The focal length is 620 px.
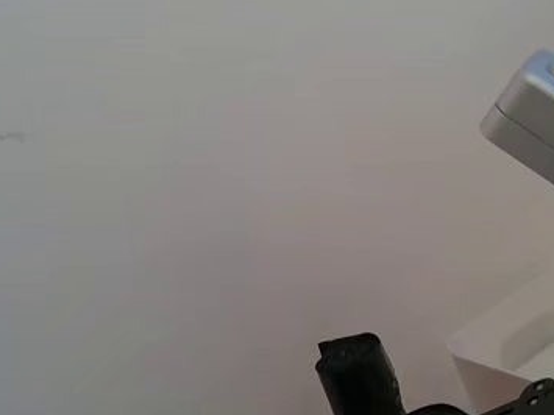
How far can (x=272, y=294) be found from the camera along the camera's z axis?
1.557 ft

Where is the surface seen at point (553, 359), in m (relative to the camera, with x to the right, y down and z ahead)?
(0.234, 0.128, 0.491)

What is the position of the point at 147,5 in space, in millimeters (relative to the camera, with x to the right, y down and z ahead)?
(-86, -135, 437)

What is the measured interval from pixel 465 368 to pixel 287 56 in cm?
26.3

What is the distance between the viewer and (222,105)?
45.7 cm

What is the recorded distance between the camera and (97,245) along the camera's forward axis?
429mm

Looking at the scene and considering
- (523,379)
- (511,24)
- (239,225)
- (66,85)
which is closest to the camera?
(523,379)

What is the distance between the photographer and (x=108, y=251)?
432mm

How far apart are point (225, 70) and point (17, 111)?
0.14 meters

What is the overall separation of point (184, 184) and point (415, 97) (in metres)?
0.21

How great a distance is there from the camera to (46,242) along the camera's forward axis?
0.42 m

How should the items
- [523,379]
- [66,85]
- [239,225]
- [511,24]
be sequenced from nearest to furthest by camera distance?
[523,379]
[66,85]
[239,225]
[511,24]

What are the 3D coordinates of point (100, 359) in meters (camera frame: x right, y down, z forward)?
(-0.121, 0.105, 0.431)

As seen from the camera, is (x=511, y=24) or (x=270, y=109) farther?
(x=511, y=24)

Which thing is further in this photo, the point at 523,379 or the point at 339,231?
the point at 339,231

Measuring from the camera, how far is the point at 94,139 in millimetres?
427

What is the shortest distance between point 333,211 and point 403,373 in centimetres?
15.8

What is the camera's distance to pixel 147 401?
44.3 cm

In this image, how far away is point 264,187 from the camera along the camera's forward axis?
0.47 meters

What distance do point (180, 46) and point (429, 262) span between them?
26.7cm

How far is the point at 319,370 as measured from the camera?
14.30 inches

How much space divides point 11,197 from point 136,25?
5.48 inches

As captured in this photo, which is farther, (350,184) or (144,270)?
(350,184)
